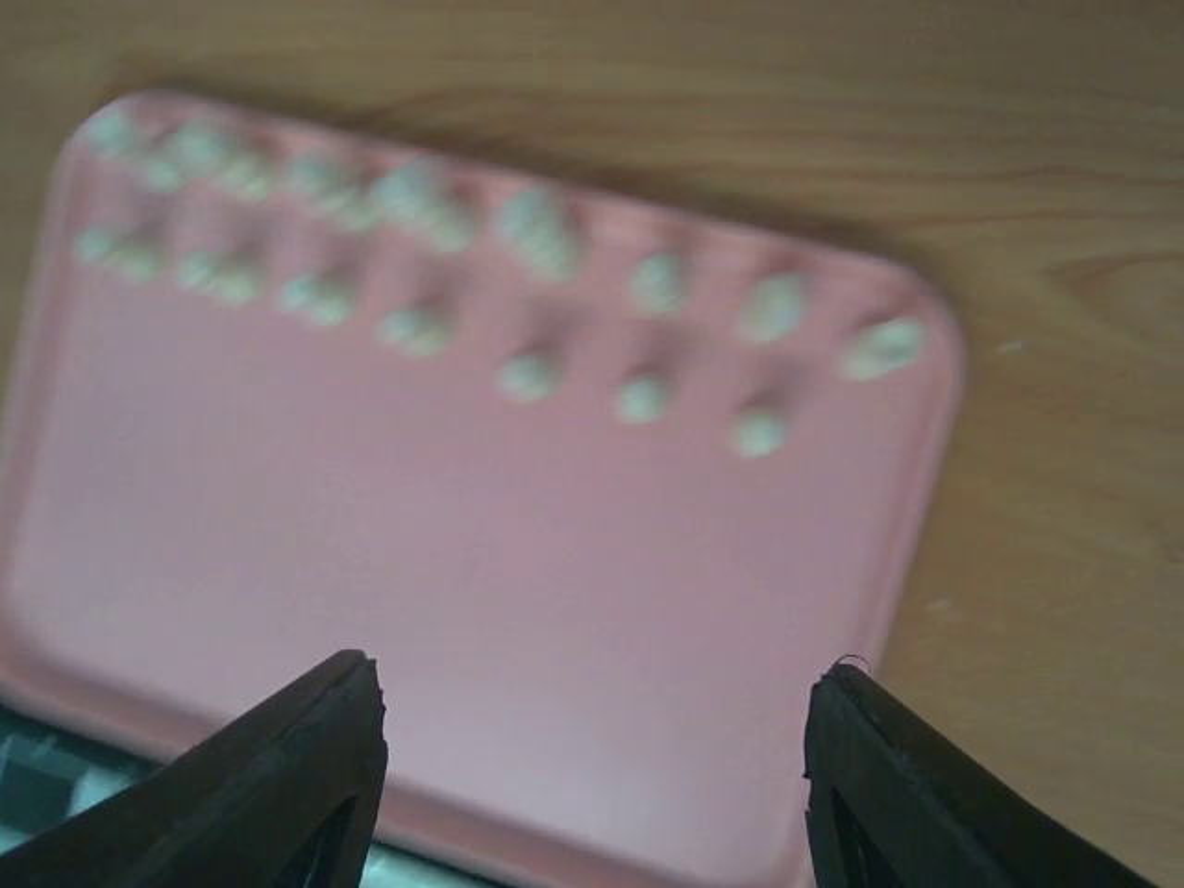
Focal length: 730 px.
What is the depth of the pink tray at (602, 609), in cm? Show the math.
True size ~ 22.2 cm
Edge pixels: (379, 826), (533, 176)
Apparent size = sqrt((533 - 379)**2 + (826 - 176)**2) = 668 px
Depth = focal length * true size / apparent size = 730 * 22.2 / 668 = 24.3 cm
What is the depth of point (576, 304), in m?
0.239
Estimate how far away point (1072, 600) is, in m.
0.225
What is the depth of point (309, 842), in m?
0.077
